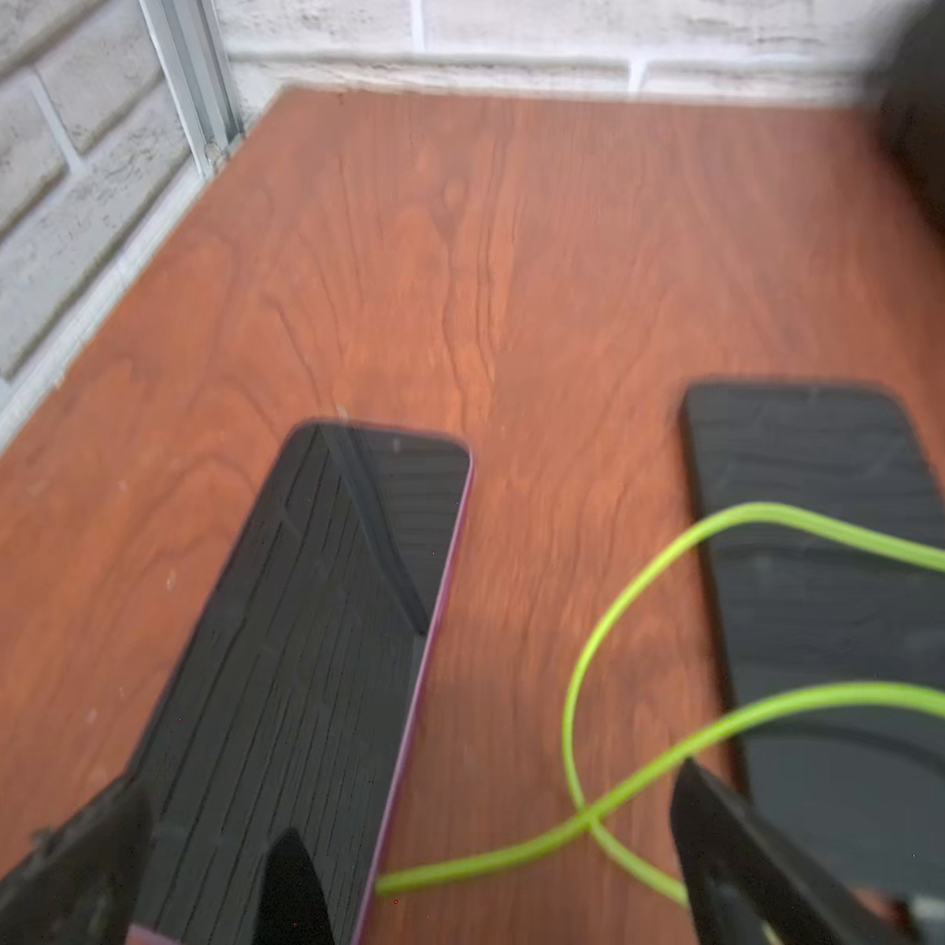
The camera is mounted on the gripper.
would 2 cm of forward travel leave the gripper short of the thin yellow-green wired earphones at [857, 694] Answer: yes
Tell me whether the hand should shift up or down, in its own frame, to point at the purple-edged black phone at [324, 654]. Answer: down
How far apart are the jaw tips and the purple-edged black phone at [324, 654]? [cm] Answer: 7.0 cm
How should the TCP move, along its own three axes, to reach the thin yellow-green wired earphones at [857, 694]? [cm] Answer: right by 11.7 cm / down by 2.1 cm / forward by 3.9 cm
